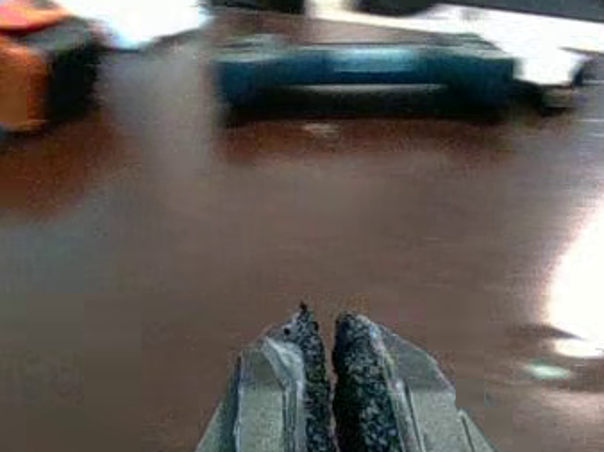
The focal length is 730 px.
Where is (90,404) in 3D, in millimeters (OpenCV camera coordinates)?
(-71, 60, 235)

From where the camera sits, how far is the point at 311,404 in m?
0.083

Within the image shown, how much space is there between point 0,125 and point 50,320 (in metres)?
0.228

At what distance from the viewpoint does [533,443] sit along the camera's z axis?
0.731 ft

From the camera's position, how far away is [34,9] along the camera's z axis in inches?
18.23

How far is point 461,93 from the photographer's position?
1.576 feet

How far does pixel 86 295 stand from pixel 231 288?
0.196 ft

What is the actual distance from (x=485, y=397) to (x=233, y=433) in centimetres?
18.0

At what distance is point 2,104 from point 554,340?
0.350 m

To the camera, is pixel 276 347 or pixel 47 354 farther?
pixel 47 354

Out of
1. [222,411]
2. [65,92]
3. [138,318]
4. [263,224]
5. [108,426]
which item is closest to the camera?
[222,411]

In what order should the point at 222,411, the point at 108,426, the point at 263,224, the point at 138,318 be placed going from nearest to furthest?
the point at 222,411
the point at 108,426
the point at 138,318
the point at 263,224

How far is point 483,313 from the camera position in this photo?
28.4cm

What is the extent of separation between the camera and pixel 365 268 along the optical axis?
313mm

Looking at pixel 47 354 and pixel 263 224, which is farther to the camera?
pixel 263 224

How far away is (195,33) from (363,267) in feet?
1.386

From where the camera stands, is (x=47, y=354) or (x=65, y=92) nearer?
(x=47, y=354)

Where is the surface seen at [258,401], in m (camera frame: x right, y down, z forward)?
(-0.005, 0.020, 0.082)

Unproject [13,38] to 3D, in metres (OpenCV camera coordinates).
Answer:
(-0.178, -0.116, 0.440)

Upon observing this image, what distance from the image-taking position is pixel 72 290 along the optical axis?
29.6cm

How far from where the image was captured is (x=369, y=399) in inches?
3.42

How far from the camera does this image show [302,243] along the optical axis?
33.2 centimetres

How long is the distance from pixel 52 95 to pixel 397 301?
28.3 cm
